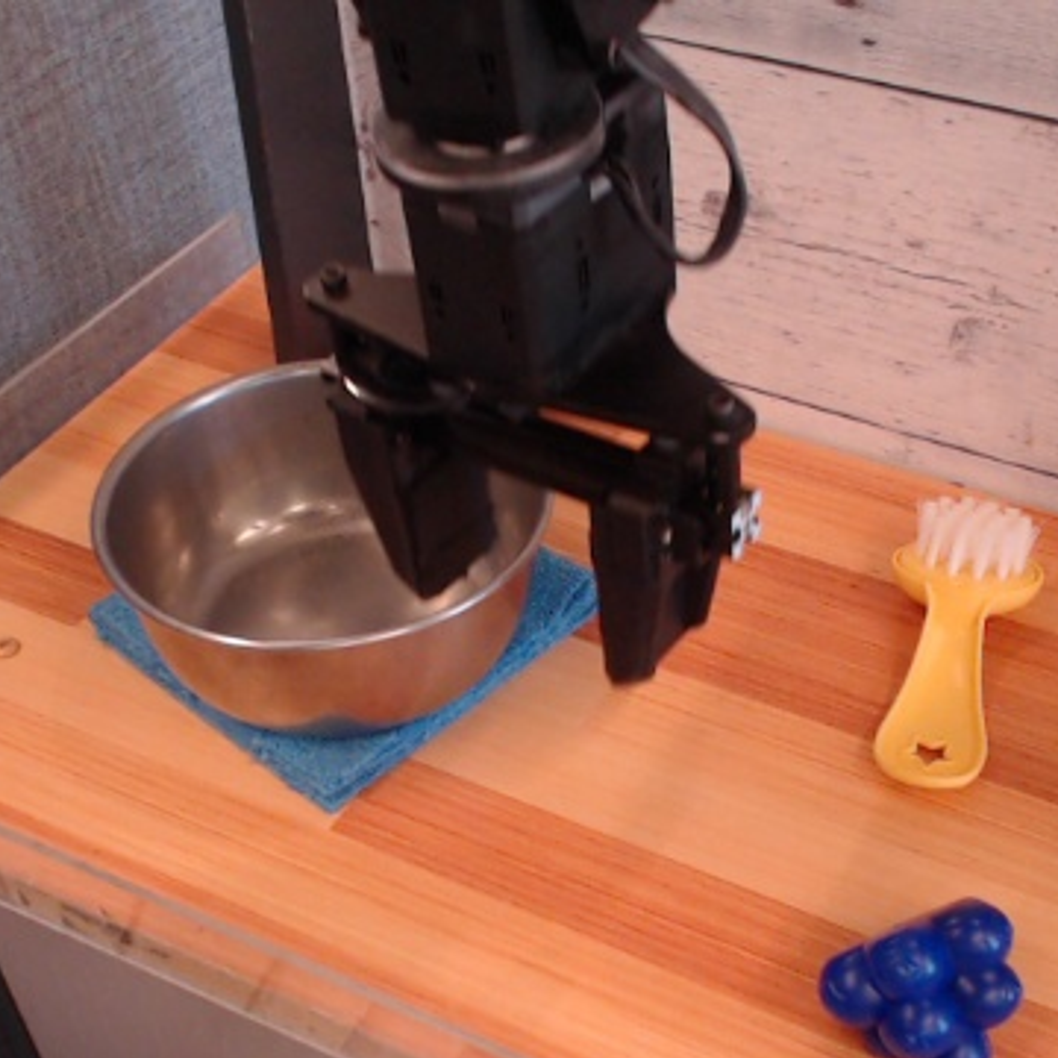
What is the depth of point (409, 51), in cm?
29.1
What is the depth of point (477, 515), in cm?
39.3
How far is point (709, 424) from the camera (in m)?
0.315
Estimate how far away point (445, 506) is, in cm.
38.2
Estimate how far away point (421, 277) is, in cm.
32.5
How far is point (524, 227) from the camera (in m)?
0.304
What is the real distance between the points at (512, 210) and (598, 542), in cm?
6.5
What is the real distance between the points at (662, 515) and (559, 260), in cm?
4.9
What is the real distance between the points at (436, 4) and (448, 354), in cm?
6.8
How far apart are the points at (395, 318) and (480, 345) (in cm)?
3.0
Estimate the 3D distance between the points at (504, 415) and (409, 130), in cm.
6.6
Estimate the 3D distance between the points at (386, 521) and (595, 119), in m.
0.104
